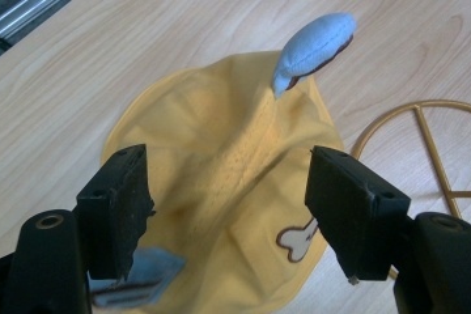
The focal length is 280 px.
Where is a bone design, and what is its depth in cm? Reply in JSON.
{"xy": [297, 238], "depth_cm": 15.3}
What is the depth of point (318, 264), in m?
0.22
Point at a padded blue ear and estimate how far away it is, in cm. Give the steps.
Location: (313, 50)
Edge pixels: (297, 33), (321, 67)
Size in the image = sqrt((321 - 297)^2 + (67 - 33)^2) = 42 px
Physical size: about 1.6 cm
Depth = focal length * physical size / size in the image = 280 * 1.6 / 42 = 10.7 cm
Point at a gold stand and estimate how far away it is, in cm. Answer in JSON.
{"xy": [428, 143], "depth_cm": 23.3}
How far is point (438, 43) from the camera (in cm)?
24.9
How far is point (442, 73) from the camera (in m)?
0.24
